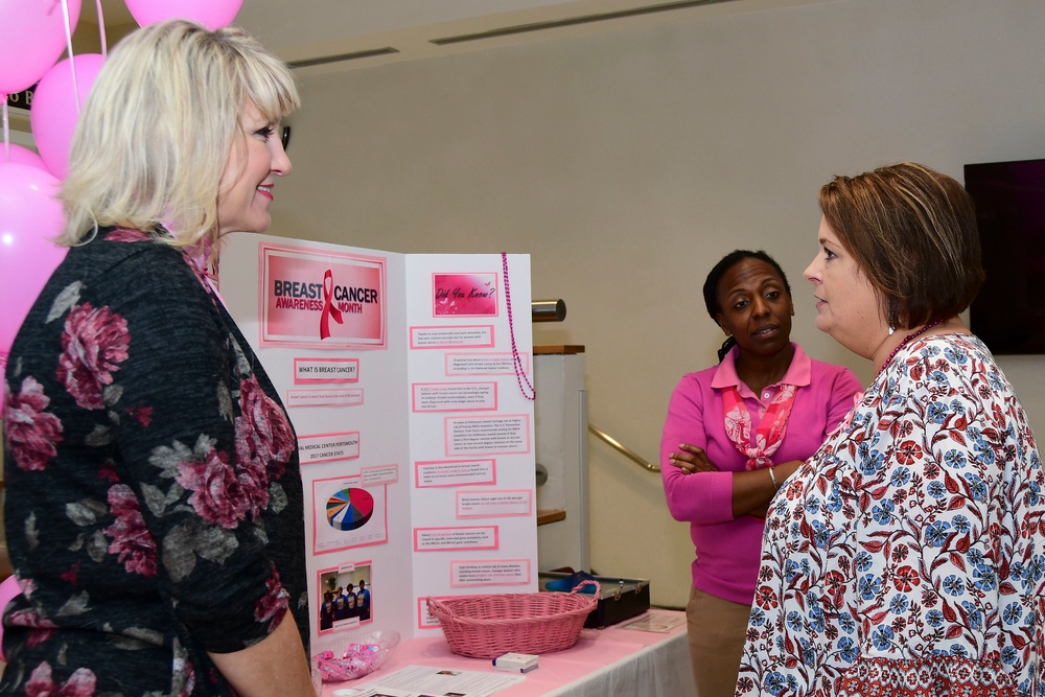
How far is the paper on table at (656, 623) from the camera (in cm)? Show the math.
Edges: (625, 622), (682, 627)
Actual span: about 16.6 cm
Span in pixels = sqrt((682 - 625)^2 + (627 - 622)^2) = 57 px
Focal length: about 1000 px
Distance from the camera = focal length * actual span / span in pixels = 1000 * 16.6 / 57 = 291.2 cm
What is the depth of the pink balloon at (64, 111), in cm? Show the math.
Edges: (98, 53), (57, 178)
Actual span: about 25.2 cm
Span in pixels = sqrt((98 - 57)^2 + (178 - 53)^2) = 132 px
Distance from the camera = focal length * actual span / span in pixels = 1000 * 25.2 / 132 = 190.9 cm
